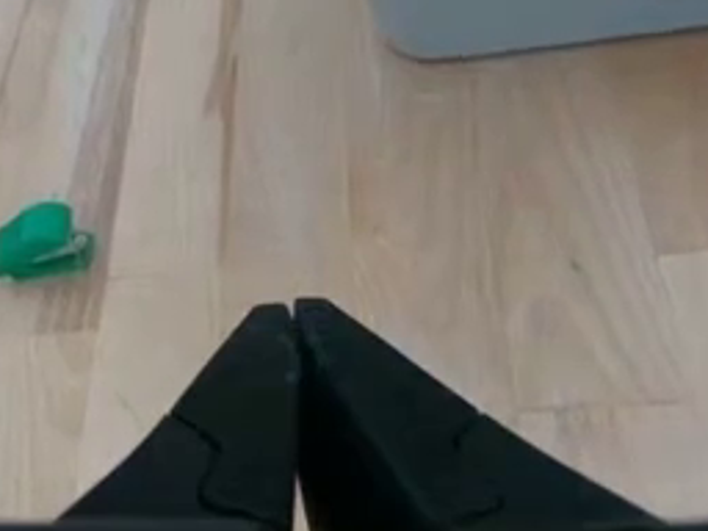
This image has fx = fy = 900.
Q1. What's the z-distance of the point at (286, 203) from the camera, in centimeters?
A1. 32.8 cm

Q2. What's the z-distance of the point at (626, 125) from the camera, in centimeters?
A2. 31.3 cm

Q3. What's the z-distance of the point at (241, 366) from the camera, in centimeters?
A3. 8.4 cm

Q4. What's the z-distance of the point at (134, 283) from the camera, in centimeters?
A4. 32.5 cm

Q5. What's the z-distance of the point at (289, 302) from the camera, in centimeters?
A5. 30.5 cm

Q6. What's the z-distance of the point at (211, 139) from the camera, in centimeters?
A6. 35.3 cm

